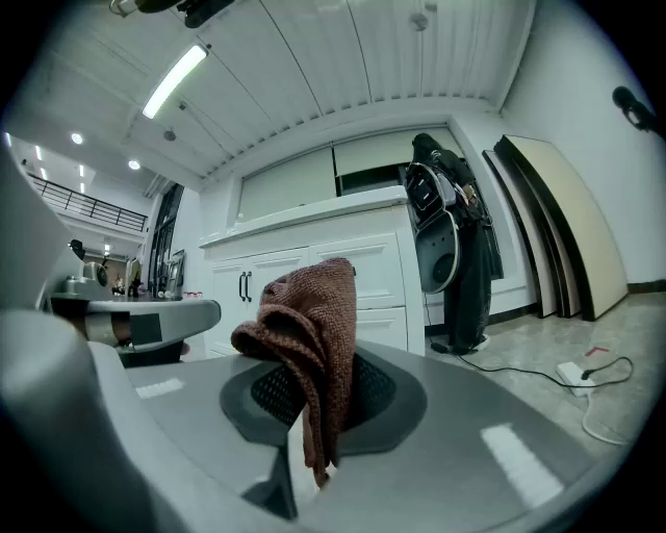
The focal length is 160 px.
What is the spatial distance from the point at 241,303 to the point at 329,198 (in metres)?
1.710

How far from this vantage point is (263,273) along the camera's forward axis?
1.934ft

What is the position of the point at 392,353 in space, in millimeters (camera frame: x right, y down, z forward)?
(34, 52, 78)

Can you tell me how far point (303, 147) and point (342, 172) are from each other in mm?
844

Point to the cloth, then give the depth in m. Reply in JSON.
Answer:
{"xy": [312, 345], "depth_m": 0.076}

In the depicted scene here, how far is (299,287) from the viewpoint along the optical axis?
8.1 cm

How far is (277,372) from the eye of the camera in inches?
2.61

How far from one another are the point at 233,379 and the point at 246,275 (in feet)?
2.133

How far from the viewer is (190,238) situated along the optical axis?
258.9cm

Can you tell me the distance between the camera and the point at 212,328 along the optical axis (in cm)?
64.1

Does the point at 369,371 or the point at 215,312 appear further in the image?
the point at 215,312

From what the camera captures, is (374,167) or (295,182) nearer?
(374,167)

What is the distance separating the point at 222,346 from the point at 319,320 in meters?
0.839

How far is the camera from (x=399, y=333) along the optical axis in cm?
42.2

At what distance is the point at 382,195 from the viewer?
1.513 feet

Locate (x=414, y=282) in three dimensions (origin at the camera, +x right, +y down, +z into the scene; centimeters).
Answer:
(24.4, 6.4, 43.2)

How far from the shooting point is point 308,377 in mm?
74

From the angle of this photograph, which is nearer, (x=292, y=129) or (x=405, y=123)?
(x=405, y=123)
